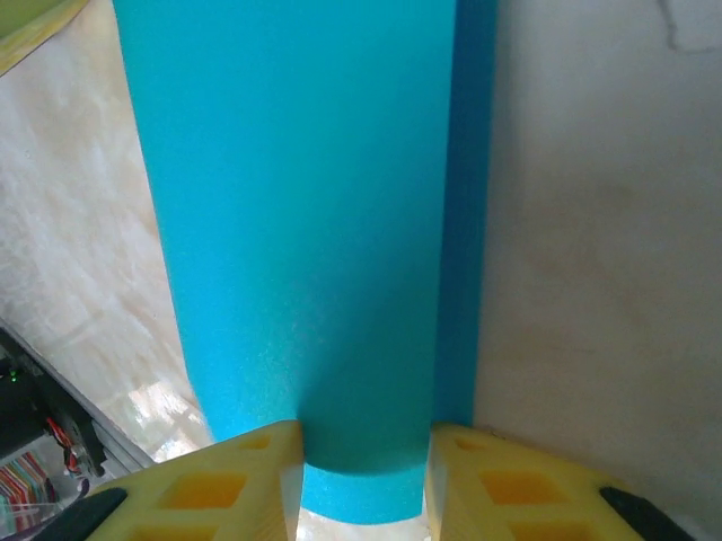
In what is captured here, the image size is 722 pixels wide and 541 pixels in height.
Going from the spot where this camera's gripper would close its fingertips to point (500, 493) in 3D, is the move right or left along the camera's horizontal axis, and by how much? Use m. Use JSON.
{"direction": "right", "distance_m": 0.022}

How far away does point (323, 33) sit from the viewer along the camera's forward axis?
0.068 meters

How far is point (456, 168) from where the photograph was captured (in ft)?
0.218

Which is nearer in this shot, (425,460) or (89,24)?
(425,460)

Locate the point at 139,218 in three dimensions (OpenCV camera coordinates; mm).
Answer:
(-73, -19, 145)

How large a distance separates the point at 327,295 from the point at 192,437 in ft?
0.493

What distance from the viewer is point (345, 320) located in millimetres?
86

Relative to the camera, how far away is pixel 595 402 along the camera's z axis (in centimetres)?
7.0

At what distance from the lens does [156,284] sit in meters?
0.158

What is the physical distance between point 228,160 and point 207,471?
5.8cm

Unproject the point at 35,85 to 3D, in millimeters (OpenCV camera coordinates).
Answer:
(-115, -67, 155)

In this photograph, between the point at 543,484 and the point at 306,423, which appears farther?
the point at 306,423

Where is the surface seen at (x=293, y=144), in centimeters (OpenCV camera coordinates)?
(-1.2, -2.3, 7.8)

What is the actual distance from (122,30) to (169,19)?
0.087 feet

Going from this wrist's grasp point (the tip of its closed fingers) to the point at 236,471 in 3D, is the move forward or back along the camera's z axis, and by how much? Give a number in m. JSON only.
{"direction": "back", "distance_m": 0.023}

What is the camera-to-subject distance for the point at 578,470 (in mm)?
68

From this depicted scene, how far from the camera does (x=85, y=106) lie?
13.8cm

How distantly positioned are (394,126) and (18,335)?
0.450 m

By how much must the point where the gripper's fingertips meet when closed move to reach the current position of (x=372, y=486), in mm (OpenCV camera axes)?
(2, 12, 6)

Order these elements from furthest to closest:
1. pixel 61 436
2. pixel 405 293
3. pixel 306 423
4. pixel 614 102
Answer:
pixel 61 436 > pixel 306 423 > pixel 405 293 > pixel 614 102

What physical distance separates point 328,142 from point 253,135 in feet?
0.058

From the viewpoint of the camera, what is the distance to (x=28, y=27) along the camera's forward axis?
0.088 metres

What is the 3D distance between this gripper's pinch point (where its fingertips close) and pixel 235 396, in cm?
4.7

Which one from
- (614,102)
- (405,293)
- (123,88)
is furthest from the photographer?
(123,88)

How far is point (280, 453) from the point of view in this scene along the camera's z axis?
75mm

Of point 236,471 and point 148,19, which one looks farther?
point 148,19

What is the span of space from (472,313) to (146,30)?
8.9 centimetres
